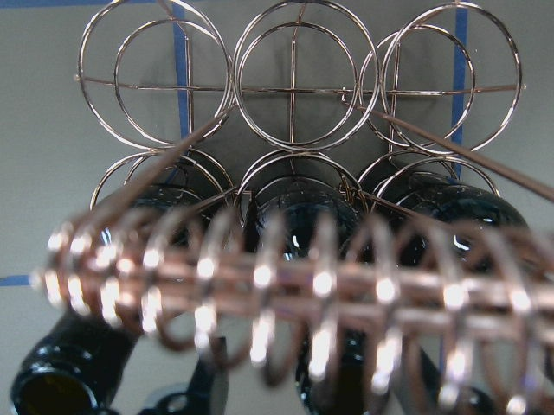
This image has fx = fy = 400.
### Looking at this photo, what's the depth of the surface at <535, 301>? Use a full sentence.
The surface at <535, 301> lies at roughly 0.111 m from the camera.

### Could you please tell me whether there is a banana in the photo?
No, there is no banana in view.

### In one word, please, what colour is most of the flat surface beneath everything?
Grey

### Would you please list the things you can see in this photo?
I can see a metal wire rack with rings, a blurry copper-coloured coiled bar, several dark glossy bottle-like objects and some blue lines on the surface below.

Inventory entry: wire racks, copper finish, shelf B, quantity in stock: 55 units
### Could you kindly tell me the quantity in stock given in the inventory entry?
55 units

